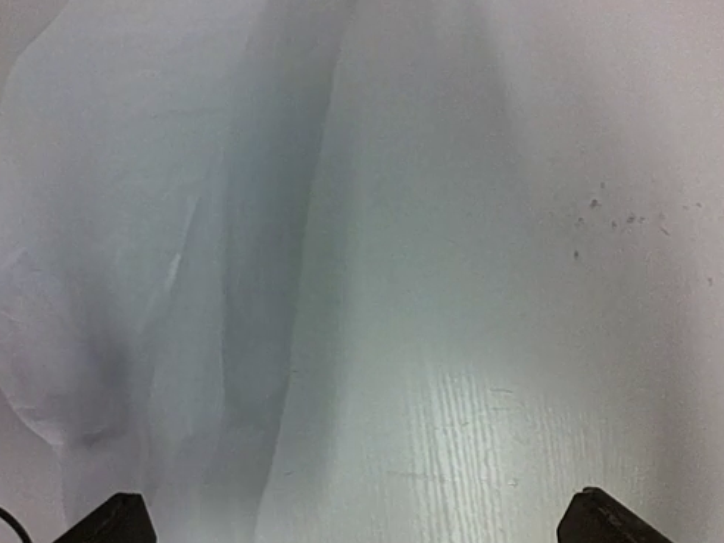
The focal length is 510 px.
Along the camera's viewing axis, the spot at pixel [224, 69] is 33.1 centimetres out.
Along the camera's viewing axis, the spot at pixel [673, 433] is 27.6 centimetres out.
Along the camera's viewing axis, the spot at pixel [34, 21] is 37.4 centimetres out.
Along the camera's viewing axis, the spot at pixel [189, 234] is 33.6 centimetres out.
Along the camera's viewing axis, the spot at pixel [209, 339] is 33.4 centimetres out.
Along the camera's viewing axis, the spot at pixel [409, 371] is 30.8 centimetres out.
